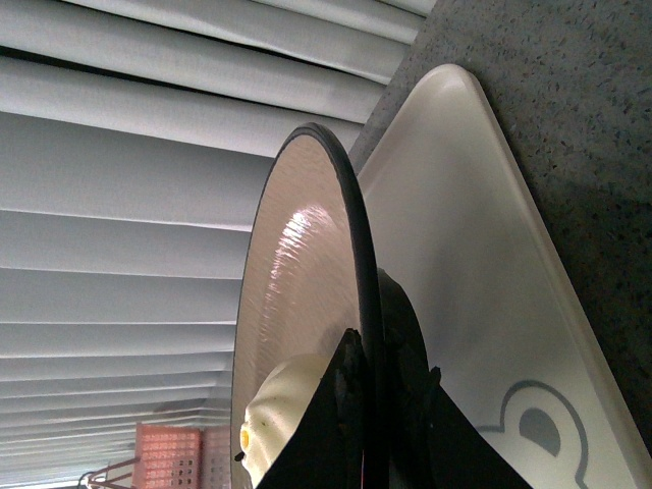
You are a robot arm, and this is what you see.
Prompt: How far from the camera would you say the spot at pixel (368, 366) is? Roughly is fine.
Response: ~3 in.

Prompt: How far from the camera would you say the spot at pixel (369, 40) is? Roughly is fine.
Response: ~10 in.

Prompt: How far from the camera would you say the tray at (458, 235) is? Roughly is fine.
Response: ~7 in.

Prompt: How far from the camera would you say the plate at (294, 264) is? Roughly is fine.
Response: ~8 in.

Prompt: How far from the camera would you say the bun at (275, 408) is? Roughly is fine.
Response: ~6 in.

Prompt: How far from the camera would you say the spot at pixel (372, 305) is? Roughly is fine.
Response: ~3 in.

